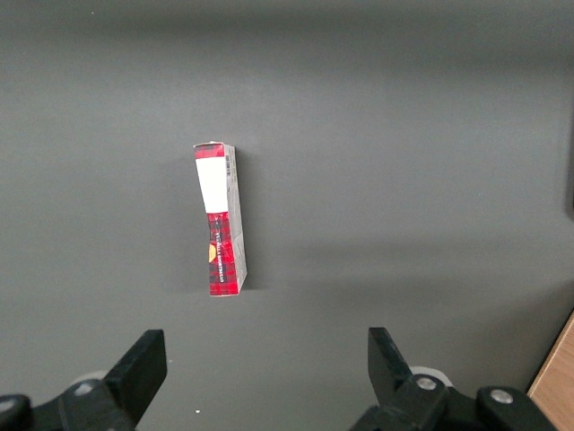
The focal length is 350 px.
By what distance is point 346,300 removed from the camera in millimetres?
565

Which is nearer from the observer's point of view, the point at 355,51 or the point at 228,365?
the point at 355,51

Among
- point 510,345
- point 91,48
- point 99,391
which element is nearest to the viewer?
point 99,391

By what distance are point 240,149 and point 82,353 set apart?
1.422 feet

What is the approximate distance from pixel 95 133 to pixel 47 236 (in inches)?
7.13

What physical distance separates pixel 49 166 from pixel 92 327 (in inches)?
10.43

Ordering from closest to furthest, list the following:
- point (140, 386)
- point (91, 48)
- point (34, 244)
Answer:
point (140, 386) → point (91, 48) → point (34, 244)

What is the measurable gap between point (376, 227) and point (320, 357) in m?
0.238

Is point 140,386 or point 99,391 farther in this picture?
point 140,386

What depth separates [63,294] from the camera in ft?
1.832

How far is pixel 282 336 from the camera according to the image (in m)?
0.575

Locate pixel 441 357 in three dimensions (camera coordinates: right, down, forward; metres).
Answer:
(0.258, 0.233, 0.587)

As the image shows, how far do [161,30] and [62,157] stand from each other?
0.239 metres

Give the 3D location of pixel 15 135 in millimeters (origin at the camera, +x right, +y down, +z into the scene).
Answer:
(-407, -126, 514)

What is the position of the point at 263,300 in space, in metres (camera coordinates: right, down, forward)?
(-0.043, 0.129, 0.563)

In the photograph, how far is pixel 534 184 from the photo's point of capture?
1.737ft

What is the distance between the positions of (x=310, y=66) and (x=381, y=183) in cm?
20.0

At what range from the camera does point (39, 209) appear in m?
0.533

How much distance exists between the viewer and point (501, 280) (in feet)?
1.822

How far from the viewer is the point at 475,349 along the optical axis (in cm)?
58.2

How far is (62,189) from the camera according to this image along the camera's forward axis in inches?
20.79

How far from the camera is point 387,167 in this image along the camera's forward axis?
523mm

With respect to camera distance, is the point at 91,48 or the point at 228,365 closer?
the point at 91,48
